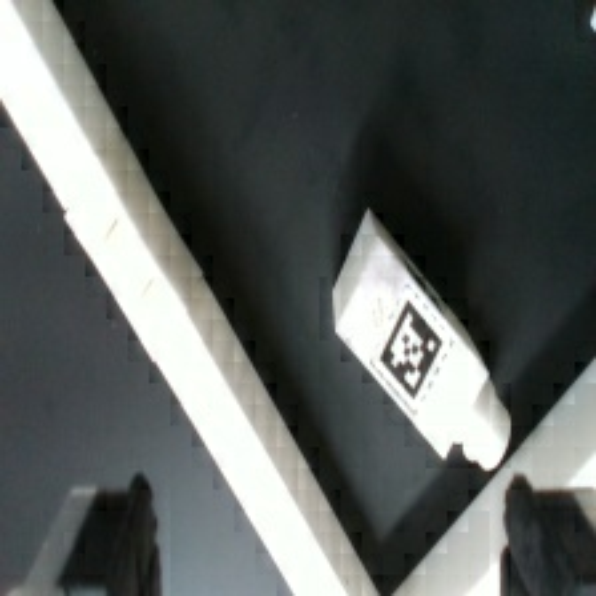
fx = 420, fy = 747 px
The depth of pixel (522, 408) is 22.6 cm.
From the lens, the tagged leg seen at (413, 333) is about 18.8 cm away.
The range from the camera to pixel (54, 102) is 16.9 cm.
